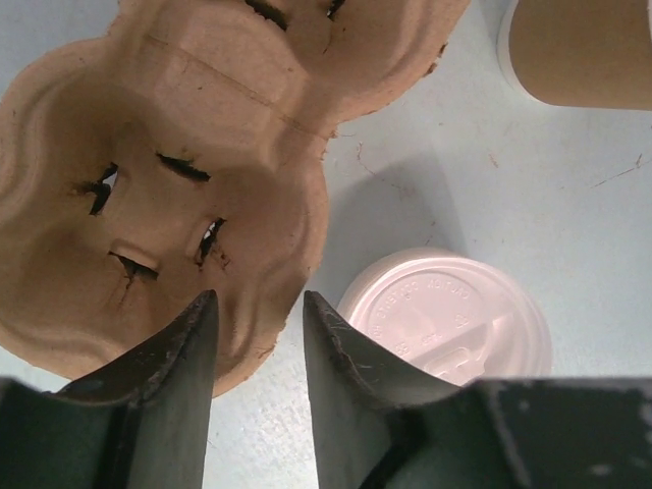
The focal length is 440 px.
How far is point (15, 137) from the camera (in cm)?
11.8
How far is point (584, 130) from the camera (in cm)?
23.2
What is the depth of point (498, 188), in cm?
23.4
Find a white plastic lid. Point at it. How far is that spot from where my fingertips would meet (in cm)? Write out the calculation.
Where the fingertips would meet: pixel (259, 298), depth: about 14.9 cm
White plastic lid: pixel (437, 306), depth: about 20.7 cm
Forward = object depth - fingertip depth = 20.7 - 14.9 = 5.8 cm
Right of the fingertips: about 8.4 cm
Down from the fingertips: about 1.1 cm
Distance = sqrt(forward^2 + right^2 + down^2) = sqrt(5.8^2 + 8.4^2 + 1.1^2) = 10.3 cm
